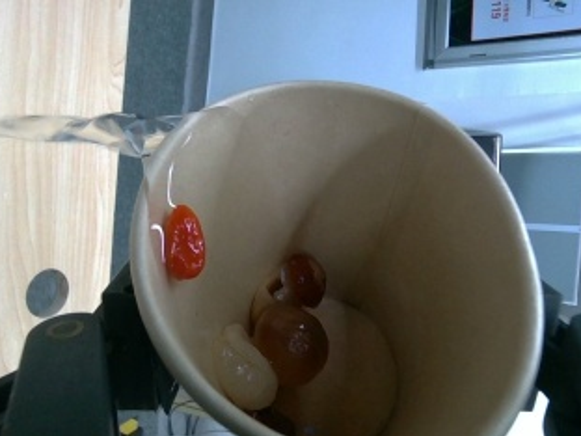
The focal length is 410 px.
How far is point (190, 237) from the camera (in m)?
0.09
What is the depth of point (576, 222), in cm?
174.0
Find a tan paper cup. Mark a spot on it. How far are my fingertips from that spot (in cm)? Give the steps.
Where the fingertips would meet: at (308, 247), depth: about 11.2 cm
Tan paper cup: at (319, 168), depth: about 11.8 cm
Ahead = object depth - fingertip depth = 11.8 - 11.2 = 0.6 cm
Right of the fingertips: about 0.4 cm
Down from the fingertips: about -2.2 cm
Straight-line distance = sqrt(ahead^2 + right^2 + down^2) = sqrt(0.6^2 + 0.4^2 + (-2.2)^2) = 2.3 cm
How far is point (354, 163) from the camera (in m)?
0.12
